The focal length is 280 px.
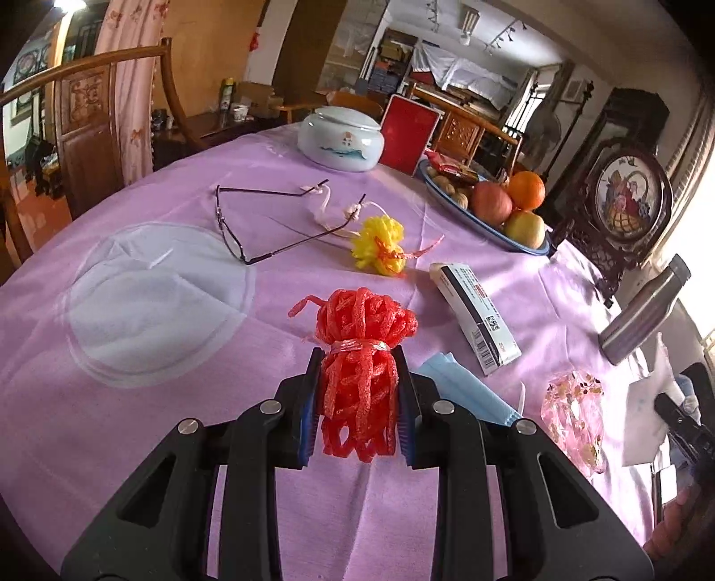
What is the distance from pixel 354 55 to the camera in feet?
6.885

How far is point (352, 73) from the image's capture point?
237.4 centimetres

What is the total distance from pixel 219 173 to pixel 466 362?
1.083 ft

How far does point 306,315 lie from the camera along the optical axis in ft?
0.610

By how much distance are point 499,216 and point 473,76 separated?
193.14 inches

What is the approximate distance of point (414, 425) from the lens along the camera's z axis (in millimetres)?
71

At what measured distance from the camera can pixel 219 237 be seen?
210mm

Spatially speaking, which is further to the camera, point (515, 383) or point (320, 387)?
point (515, 383)

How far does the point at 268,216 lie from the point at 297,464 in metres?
0.233

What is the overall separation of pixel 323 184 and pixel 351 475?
0.306 m

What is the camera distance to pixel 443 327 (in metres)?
0.223

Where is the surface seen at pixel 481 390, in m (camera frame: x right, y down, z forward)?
(0.072, 0.060, 0.140)

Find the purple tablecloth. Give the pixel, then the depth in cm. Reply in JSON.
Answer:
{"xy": [149, 413], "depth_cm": 10.2}

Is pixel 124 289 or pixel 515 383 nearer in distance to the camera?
pixel 124 289

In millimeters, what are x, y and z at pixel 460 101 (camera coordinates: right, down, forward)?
(1798, -3245, 3786)

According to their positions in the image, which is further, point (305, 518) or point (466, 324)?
point (466, 324)

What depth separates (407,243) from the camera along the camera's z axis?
0.987 ft

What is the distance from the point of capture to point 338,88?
2.245 m
